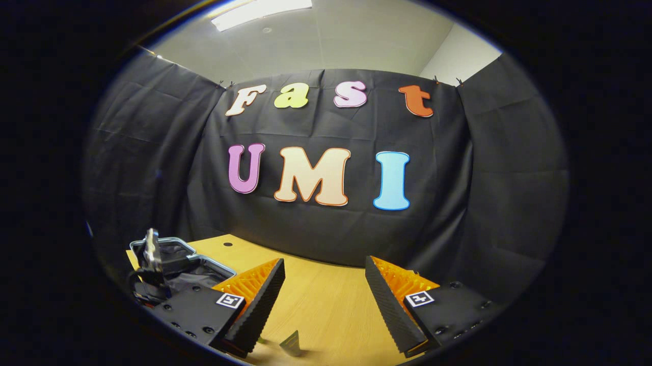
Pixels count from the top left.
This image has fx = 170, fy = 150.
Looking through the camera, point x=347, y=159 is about 75.1 cm away.
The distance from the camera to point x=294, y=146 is 80.0 cm.
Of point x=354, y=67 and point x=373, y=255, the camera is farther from point x=354, y=67.
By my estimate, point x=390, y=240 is 67.9 cm from the camera.
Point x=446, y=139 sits 65.0 cm from the camera.
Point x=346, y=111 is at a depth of 77.7 cm.
